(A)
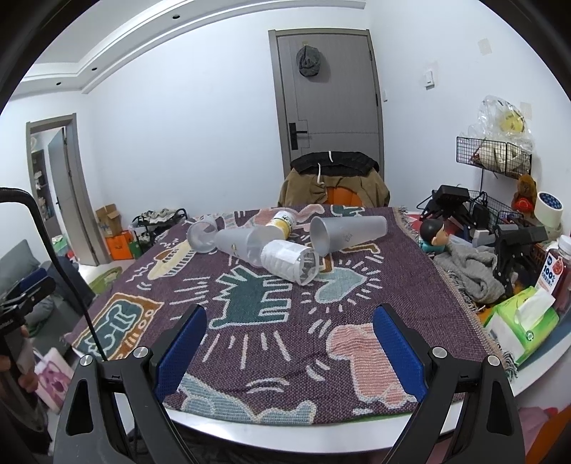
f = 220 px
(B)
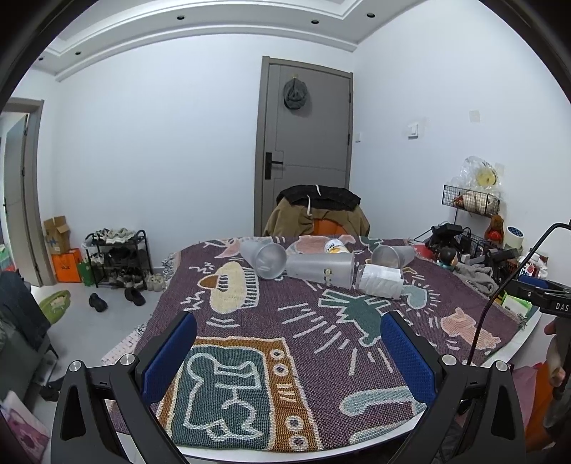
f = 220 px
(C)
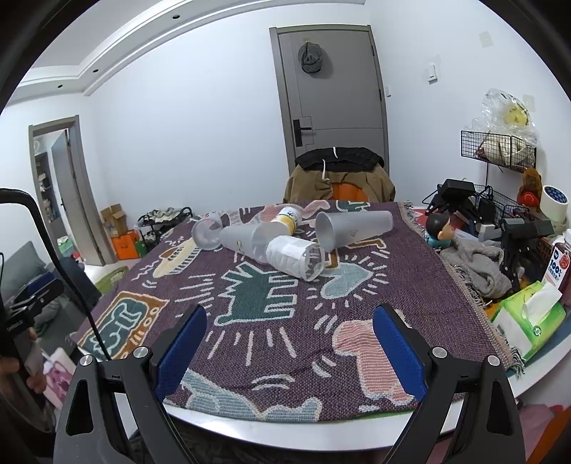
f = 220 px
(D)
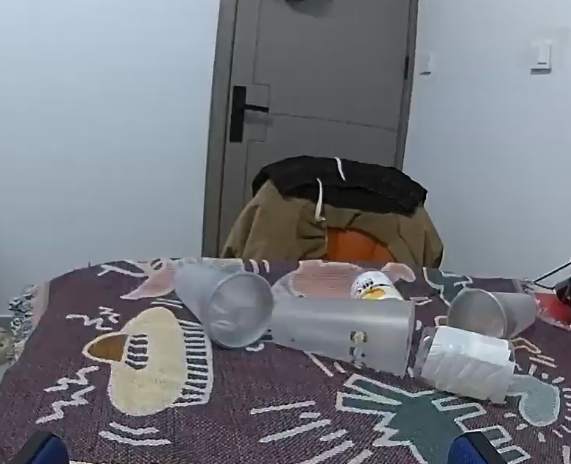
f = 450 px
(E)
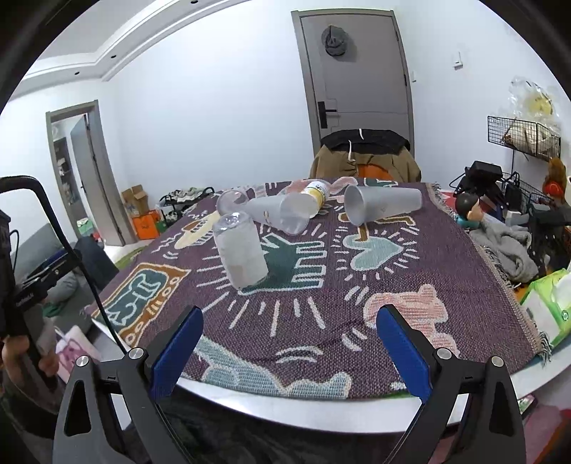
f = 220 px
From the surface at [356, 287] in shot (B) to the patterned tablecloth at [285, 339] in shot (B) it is 0.231 m.
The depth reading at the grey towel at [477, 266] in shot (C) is 0.298 m.
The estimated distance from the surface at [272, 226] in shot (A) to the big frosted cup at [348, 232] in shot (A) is 0.167 m.
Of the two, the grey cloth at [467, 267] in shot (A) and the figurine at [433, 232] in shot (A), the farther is the figurine.
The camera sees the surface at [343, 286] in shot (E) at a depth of 0.297 m.
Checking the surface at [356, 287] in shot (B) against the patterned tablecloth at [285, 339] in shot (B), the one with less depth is the patterned tablecloth at [285, 339] in shot (B).
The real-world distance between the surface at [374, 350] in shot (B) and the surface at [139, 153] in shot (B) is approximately 2.067 m.
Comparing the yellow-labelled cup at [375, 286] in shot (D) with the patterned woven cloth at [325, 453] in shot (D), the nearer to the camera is the patterned woven cloth.
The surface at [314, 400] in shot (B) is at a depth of 0.220 m.
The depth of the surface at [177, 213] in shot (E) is 2.094 m.
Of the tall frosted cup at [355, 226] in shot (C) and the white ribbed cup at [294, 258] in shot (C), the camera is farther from the tall frosted cup.
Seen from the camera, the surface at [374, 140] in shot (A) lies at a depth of 1.645 m.
